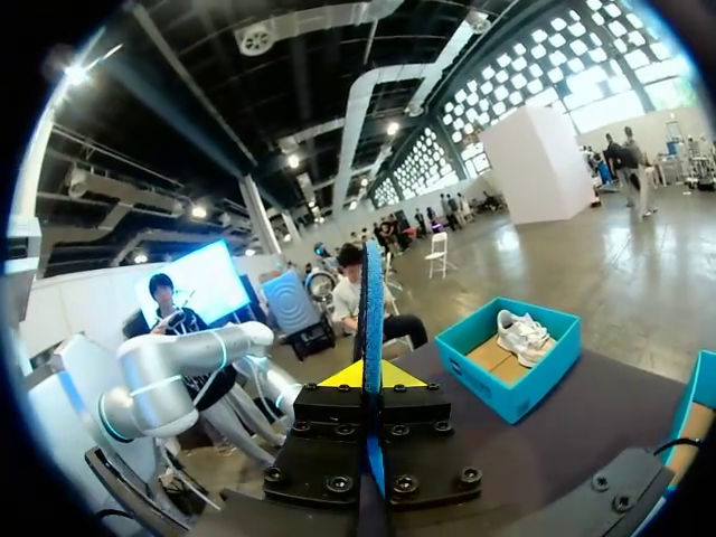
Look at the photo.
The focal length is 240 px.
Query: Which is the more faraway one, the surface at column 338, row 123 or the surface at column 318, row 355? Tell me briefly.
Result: The surface at column 338, row 123 is the farther one.
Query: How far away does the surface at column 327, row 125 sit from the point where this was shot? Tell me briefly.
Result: About 18 feet from the camera.
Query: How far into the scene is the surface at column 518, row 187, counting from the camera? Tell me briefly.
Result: I'd estimate 15 feet.
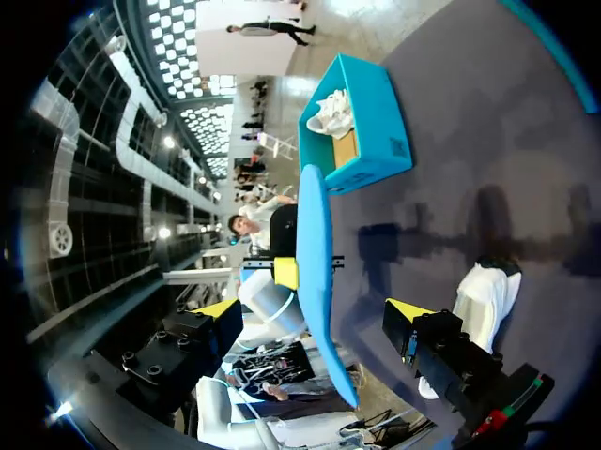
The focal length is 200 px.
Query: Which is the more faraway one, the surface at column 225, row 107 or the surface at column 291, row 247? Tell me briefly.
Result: The surface at column 225, row 107 is the farther one.
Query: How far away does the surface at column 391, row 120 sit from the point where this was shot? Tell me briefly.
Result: About 1 foot from the camera.
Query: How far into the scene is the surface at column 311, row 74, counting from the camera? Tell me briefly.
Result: I'd estimate 9 feet.
